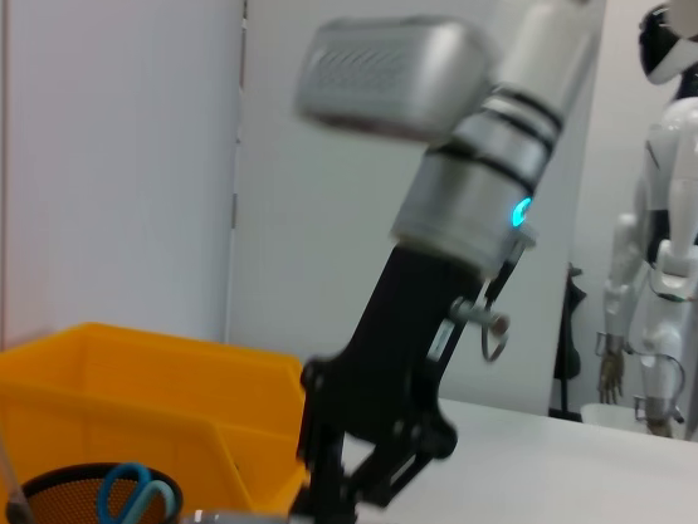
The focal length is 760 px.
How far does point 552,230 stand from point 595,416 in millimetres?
1594

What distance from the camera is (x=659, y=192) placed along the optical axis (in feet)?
6.854

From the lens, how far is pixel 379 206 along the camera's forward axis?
34.69 inches

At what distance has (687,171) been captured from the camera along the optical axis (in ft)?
6.317

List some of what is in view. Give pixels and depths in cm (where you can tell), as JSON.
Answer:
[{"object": "black mesh pen holder", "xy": [72, 518]}, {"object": "yellow bin", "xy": [122, 376], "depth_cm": 60.3}]

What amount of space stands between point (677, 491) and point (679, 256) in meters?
1.356

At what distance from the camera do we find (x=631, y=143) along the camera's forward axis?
8.237 ft

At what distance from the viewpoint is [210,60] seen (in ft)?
2.666

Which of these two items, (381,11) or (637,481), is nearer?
(637,481)

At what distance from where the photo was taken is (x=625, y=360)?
7.774 feet

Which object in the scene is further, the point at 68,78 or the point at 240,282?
the point at 240,282

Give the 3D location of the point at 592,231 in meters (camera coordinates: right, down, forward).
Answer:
(0.823, -0.102, 2.594)

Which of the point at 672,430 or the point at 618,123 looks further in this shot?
the point at 618,123

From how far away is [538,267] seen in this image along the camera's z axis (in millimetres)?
844

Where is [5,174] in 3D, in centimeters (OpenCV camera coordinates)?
(-24.3, -6.2, 54.7)

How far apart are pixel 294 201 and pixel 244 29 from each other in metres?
0.204

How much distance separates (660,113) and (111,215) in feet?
7.223

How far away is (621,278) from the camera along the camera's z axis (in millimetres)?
2354
